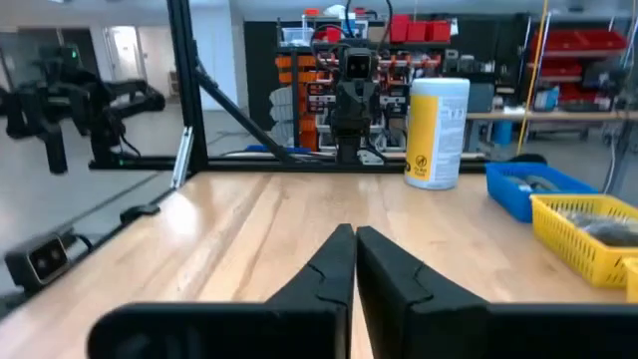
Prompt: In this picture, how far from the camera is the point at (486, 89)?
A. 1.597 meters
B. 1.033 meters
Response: A

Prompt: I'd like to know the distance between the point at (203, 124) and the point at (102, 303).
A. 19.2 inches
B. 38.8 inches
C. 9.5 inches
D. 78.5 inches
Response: A

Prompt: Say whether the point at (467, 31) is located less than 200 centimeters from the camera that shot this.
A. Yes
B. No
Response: B

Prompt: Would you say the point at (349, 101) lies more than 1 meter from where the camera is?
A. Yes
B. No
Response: B

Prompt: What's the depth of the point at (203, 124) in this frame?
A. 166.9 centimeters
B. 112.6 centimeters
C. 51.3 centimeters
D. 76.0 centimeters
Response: D

